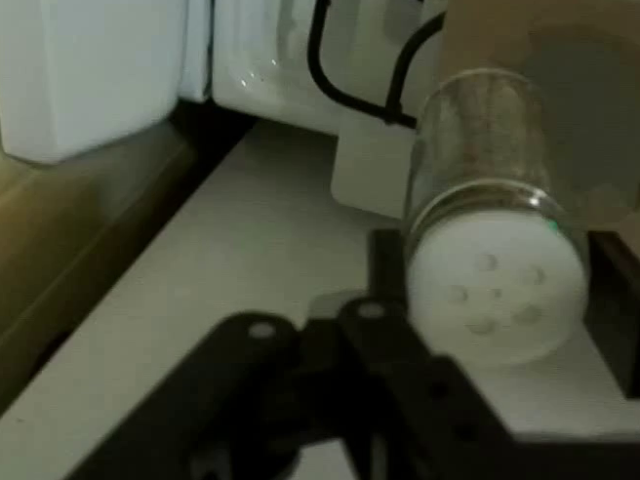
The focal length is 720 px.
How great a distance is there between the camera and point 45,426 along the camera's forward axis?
330 millimetres

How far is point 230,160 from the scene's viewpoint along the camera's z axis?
0.486 meters

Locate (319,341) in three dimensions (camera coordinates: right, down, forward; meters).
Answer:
(0.000, 0.018, 0.126)

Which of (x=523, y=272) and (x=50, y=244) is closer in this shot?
(x=523, y=272)

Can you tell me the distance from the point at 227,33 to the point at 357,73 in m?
0.083

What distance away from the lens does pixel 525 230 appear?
140mm

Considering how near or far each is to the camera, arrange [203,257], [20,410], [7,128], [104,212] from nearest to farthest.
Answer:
[20,410] → [7,128] → [203,257] → [104,212]

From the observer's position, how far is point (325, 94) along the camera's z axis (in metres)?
0.396

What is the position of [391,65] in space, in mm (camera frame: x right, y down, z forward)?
(40, -97, 393)

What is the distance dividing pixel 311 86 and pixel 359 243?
99 millimetres

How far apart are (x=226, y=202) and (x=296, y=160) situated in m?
0.063

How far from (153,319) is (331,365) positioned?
10.84 inches

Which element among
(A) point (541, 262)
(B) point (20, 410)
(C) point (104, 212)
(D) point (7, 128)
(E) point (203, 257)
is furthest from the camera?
(C) point (104, 212)

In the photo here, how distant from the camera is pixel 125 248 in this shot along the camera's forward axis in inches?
21.06

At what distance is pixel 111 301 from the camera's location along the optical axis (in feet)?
1.272

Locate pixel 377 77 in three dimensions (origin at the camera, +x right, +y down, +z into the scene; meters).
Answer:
(0.032, -0.092, 0.398)

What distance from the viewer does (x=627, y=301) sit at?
0.446 ft

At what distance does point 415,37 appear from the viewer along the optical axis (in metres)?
0.362

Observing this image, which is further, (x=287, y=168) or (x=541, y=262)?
(x=287, y=168)

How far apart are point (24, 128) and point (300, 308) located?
0.168 meters

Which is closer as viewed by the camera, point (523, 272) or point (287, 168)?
point (523, 272)

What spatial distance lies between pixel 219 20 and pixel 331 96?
0.274 feet

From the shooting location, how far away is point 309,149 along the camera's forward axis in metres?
0.500
